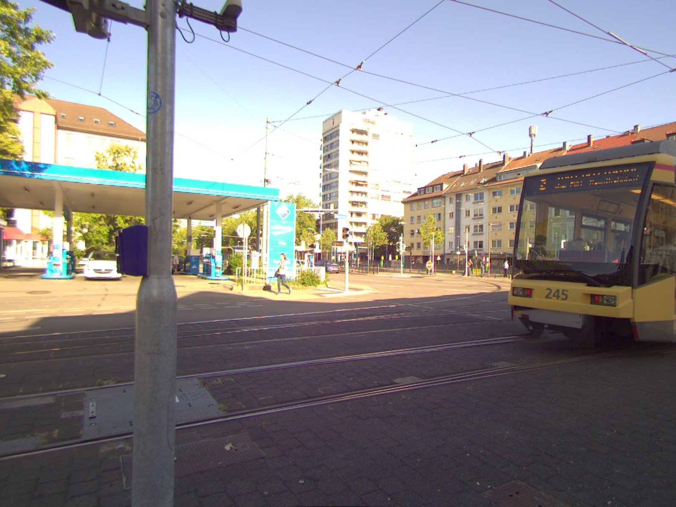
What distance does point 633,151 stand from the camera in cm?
610

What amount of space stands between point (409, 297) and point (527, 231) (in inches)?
276

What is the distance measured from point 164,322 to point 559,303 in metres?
7.04

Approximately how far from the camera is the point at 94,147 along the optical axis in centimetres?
5023

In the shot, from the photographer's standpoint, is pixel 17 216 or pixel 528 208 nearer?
pixel 528 208

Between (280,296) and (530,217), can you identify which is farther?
(280,296)

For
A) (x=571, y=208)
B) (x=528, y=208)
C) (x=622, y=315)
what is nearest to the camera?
(x=622, y=315)

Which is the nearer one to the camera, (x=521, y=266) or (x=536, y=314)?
(x=536, y=314)

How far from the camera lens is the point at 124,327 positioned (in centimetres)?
755

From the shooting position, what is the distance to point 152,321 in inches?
332

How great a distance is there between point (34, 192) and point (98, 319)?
20866 mm

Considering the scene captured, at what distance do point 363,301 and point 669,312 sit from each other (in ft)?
27.2

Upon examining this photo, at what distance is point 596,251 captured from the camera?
8325mm

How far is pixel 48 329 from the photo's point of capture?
7.40 metres

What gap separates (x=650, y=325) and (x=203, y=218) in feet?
133

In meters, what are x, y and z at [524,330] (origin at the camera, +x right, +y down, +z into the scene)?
(2.71, 1.08, 6.03)

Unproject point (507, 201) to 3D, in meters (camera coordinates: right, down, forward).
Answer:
(3.03, -0.89, 7.45)

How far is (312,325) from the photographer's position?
8174 millimetres

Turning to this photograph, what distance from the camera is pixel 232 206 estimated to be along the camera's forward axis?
3001cm

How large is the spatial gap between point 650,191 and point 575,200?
1.53 m

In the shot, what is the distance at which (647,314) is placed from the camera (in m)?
5.91

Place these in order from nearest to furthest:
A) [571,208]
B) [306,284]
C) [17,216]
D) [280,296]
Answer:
[571,208] < [280,296] < [306,284] < [17,216]

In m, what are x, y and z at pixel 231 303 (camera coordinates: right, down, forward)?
(-3.25, 1.46, 12.68)
